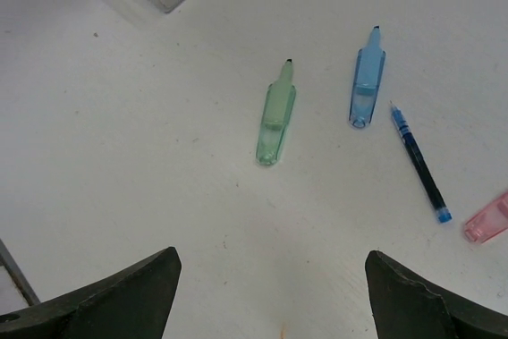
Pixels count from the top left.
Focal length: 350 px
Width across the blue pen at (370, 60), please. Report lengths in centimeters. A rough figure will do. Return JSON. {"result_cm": 2}
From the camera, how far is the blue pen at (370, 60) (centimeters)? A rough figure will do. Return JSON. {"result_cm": 33}
